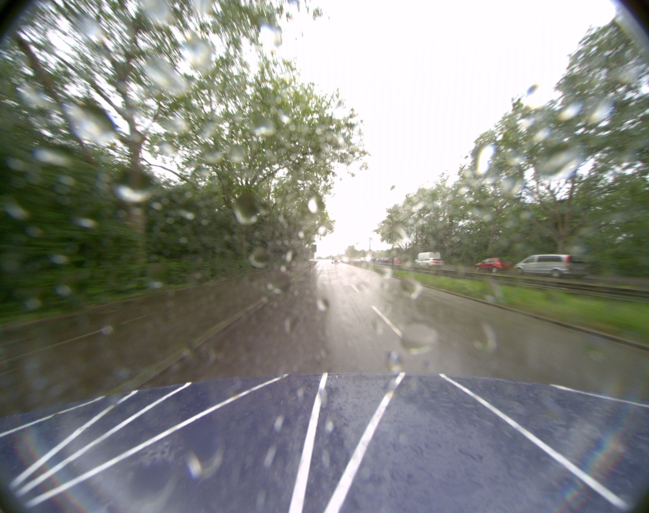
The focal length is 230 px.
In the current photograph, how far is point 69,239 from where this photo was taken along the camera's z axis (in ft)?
18.4

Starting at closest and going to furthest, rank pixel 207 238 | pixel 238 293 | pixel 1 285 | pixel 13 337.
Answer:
1. pixel 13 337
2. pixel 1 285
3. pixel 238 293
4. pixel 207 238

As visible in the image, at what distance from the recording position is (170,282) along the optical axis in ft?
31.8

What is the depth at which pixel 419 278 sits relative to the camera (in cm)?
1301

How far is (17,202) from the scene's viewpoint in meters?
5.24

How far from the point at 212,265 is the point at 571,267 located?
2549 cm

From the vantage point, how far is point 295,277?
17.1m

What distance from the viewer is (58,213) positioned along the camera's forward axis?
5.89m

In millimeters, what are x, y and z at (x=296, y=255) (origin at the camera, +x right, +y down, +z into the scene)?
(-6164, -682, 47198)

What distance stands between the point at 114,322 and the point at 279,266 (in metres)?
26.5

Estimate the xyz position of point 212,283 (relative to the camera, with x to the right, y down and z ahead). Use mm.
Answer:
(-6382, 1391, 12866)

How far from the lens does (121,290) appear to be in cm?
731

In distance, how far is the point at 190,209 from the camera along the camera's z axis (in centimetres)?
1154

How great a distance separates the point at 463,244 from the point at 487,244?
4158mm

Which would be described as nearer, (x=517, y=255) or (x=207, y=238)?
(x=207, y=238)

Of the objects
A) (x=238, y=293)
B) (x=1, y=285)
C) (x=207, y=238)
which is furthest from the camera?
(x=207, y=238)

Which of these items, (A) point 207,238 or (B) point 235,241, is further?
(B) point 235,241

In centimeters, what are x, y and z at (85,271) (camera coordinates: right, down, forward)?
(-733, 39, 695)

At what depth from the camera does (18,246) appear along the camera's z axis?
16.0ft

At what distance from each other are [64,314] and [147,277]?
2783mm

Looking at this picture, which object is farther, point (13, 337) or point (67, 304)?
point (67, 304)

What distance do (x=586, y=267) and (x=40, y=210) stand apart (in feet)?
94.8

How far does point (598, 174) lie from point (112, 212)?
42.3 metres
